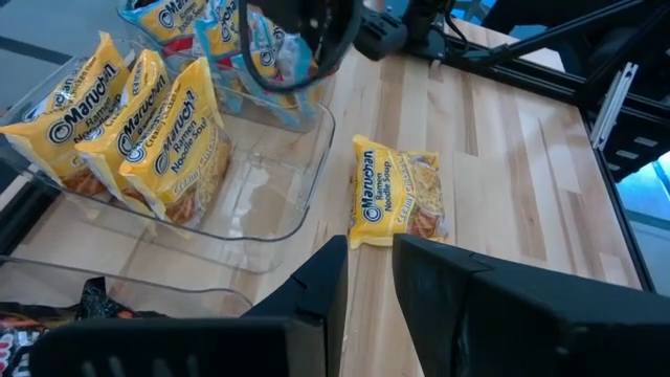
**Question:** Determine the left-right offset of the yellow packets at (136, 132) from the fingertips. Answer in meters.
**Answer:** Left by 0.190 meters.

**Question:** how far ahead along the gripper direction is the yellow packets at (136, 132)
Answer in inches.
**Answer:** Approx. 7.9 inches.

